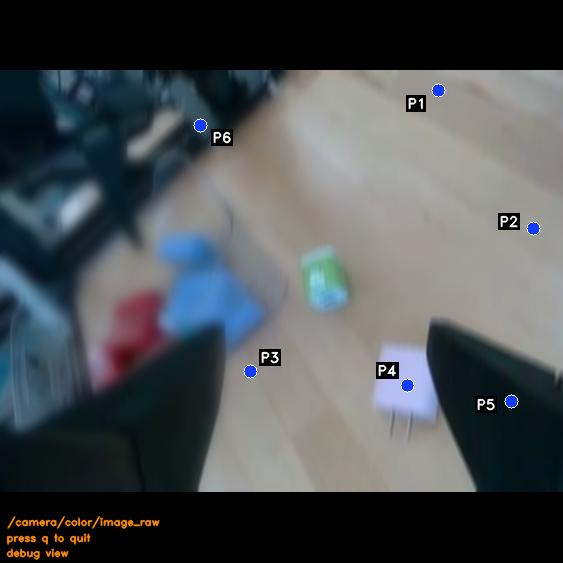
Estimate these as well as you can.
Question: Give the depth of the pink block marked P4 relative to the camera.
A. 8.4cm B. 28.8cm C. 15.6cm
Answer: B.

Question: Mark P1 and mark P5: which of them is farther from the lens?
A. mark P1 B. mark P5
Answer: A.

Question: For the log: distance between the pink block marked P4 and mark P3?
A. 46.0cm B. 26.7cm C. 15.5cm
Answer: C.

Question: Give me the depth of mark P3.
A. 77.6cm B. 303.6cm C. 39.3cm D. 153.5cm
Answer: C.

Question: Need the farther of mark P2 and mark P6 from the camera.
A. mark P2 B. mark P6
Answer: B.

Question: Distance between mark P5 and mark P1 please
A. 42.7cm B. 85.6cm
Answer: A.

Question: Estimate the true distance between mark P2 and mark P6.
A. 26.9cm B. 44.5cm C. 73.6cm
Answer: B.

